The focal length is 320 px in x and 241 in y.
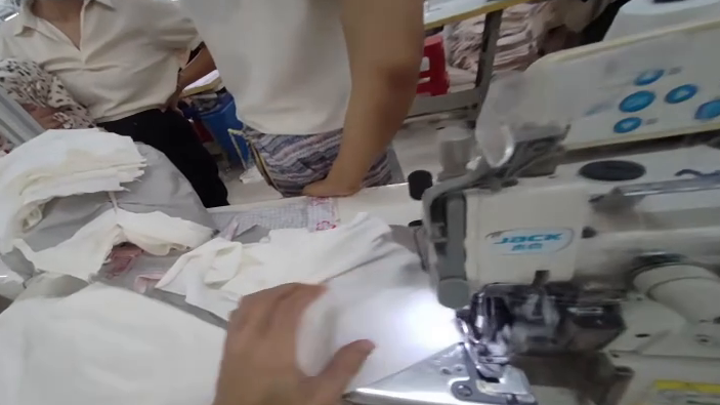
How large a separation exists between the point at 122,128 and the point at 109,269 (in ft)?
1.955

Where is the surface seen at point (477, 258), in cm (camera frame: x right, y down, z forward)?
(5.8, 4.0, 20.1)

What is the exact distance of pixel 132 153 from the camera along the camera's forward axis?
1.554 feet

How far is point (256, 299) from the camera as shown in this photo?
21.9 centimetres

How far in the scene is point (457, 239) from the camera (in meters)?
0.197

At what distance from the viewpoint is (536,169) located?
205mm

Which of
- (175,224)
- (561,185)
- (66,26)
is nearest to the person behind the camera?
(561,185)

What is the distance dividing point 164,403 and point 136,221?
326 millimetres

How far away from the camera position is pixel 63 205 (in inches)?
14.28

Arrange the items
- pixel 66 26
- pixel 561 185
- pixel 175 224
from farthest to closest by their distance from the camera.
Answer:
pixel 66 26 > pixel 175 224 > pixel 561 185

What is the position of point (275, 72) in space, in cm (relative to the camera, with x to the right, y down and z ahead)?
(-12.8, -25.8, 51.3)

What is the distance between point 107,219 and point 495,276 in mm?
469

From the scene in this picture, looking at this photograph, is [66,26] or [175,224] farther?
[66,26]

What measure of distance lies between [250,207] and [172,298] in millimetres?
268

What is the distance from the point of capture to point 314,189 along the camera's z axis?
24.22 inches

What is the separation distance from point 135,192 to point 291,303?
412mm

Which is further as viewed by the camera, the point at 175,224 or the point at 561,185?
the point at 175,224

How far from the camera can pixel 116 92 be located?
723 mm

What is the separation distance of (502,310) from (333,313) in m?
0.110

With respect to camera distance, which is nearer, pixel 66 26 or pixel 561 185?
pixel 561 185

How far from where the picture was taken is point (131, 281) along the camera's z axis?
1.454 feet

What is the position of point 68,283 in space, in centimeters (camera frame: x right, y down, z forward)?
(-50.2, 18.3, 42.2)

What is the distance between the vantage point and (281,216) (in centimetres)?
56.6
